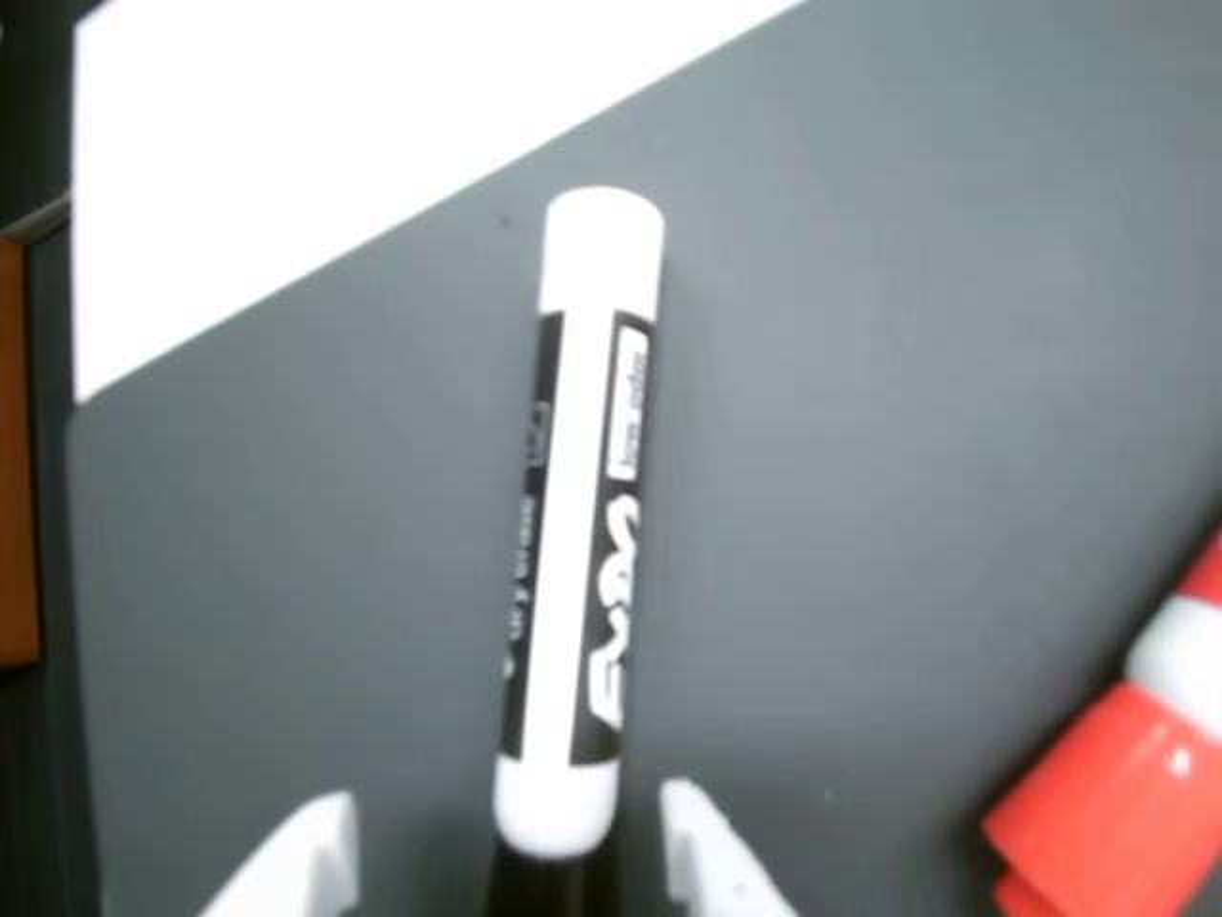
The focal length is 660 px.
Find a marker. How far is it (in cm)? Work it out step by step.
Location: (575, 564)
Edge pixels: (550, 858), (606, 187)
Apparent span = sqrt((606 - 550)**2 + (858 - 187)**2) = 673 px
True span ~ 9.5 cm
Distance = focal length * true span / apparent span = 660 * 9.5 / 673 = 9.3 cm
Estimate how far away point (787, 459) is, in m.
0.107
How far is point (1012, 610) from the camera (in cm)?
9.3
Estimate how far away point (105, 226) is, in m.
0.180
